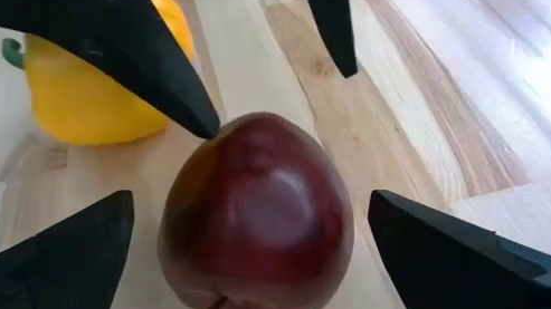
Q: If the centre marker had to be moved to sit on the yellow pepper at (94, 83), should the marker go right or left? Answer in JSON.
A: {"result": "left"}
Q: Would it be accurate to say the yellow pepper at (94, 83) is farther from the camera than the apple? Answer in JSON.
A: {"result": "yes"}
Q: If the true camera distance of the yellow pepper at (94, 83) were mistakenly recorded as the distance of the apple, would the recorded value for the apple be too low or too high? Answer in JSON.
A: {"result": "too high"}
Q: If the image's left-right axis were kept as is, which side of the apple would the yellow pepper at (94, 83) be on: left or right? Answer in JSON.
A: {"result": "left"}
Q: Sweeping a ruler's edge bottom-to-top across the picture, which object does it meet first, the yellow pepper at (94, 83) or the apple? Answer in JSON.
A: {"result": "the apple"}
